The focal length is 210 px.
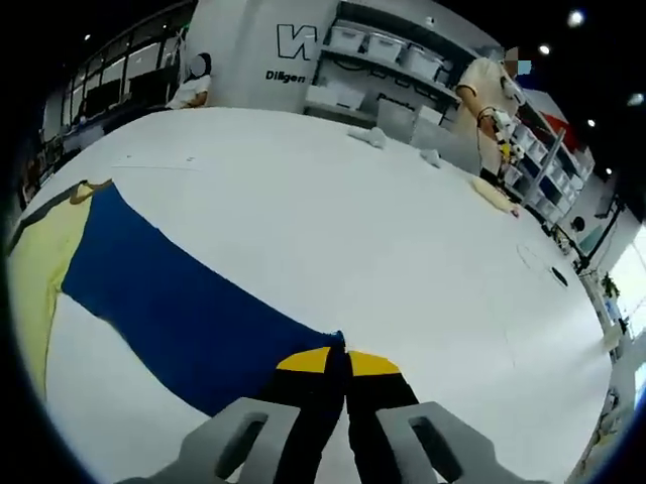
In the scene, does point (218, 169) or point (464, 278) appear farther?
point (218, 169)

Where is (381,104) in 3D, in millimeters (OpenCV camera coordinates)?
(342, -1099, 1272)

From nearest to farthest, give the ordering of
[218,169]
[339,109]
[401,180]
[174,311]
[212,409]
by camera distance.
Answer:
[212,409], [174,311], [218,169], [401,180], [339,109]

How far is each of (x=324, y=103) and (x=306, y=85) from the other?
0.24 metres

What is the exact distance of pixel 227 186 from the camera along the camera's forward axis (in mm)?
254

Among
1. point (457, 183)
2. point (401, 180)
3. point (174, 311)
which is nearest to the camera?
point (174, 311)

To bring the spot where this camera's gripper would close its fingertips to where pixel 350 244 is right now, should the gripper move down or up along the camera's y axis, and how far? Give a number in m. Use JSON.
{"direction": "up", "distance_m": 0.064}

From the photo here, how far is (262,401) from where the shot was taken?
0.189 ft

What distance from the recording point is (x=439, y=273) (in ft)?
0.77

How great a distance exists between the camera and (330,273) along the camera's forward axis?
19.4 cm

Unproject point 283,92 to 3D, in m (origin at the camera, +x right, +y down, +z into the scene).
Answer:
(-0.574, -1.789, 1.826)

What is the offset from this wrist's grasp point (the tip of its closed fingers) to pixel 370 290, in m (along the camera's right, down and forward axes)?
(0.022, -0.020, 0.065)

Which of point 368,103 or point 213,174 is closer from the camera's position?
point 213,174

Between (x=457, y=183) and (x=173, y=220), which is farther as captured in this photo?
(x=457, y=183)

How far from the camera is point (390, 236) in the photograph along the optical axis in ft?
0.86

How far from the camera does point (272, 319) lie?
145mm

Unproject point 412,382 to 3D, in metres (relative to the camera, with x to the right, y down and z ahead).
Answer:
(0.060, 0.101, 0.136)

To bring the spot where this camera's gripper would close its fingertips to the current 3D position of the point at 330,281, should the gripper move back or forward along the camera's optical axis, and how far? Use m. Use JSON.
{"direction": "forward", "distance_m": 0.060}

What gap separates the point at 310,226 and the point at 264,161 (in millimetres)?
182

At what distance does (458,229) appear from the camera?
0.34 metres

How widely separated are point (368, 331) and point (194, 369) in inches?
5.29

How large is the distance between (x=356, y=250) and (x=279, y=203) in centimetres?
11.2

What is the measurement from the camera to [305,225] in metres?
0.23

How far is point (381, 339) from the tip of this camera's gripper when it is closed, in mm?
43

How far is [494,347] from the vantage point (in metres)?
0.17

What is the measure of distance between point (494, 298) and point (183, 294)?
0.35 meters

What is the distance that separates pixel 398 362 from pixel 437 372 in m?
0.04
